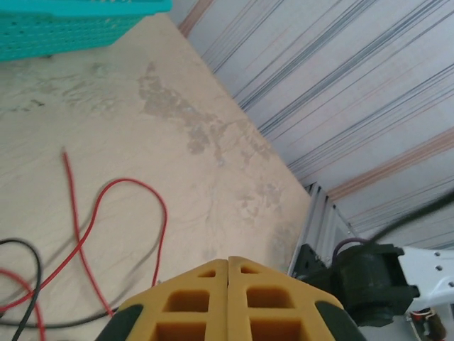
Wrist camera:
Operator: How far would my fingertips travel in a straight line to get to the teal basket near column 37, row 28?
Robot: Around 27.8 centimetres to the teal basket near column 37, row 28.
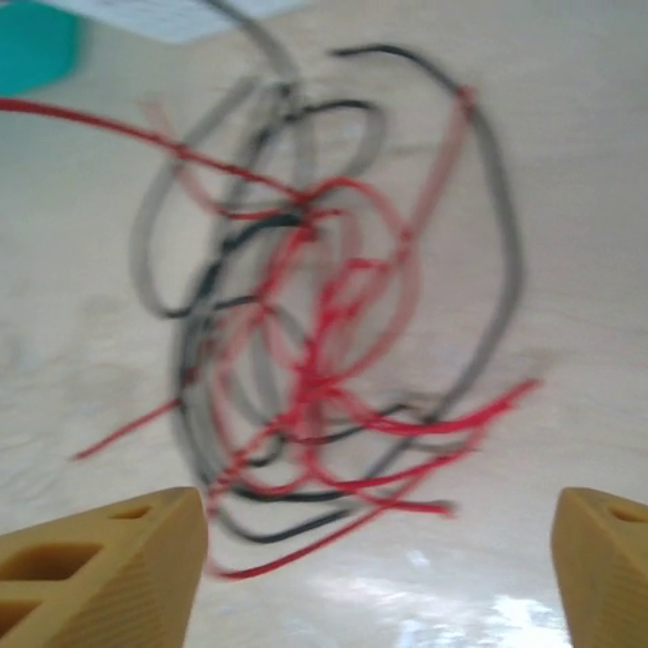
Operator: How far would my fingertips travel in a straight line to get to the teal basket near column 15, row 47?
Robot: Around 35.9 centimetres to the teal basket near column 15, row 47.
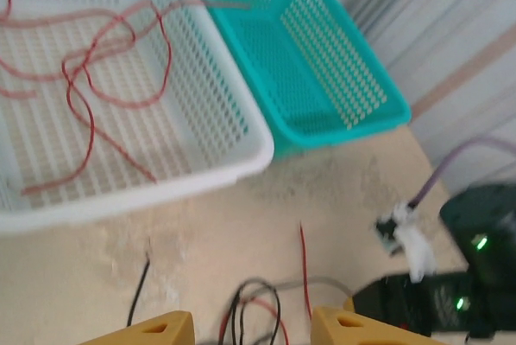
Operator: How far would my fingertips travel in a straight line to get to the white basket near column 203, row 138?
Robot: Around 33.0 centimetres to the white basket near column 203, row 138.
